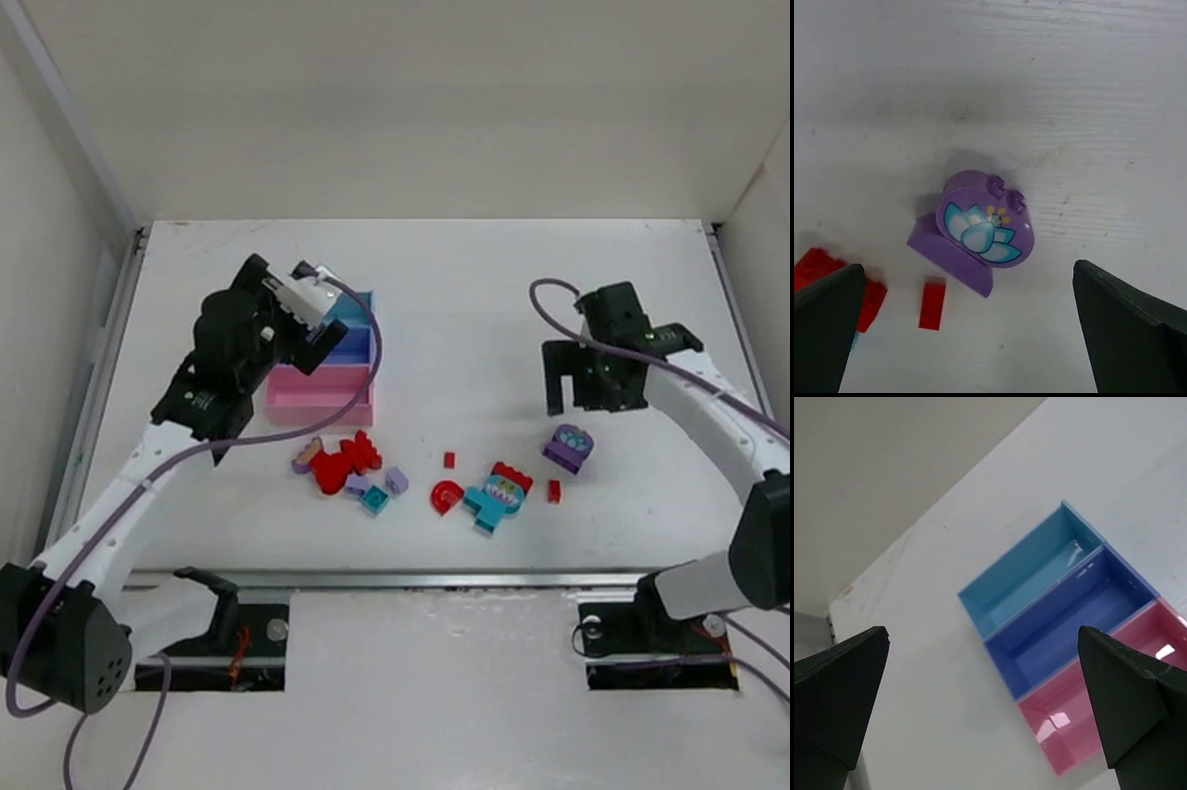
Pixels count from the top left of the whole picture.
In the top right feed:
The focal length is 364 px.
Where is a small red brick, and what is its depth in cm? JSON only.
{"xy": [931, 303], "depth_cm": 26.2}
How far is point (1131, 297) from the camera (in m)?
0.100
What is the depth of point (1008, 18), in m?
0.193
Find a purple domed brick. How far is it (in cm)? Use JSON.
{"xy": [984, 229], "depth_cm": 21.3}
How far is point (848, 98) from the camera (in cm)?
21.3
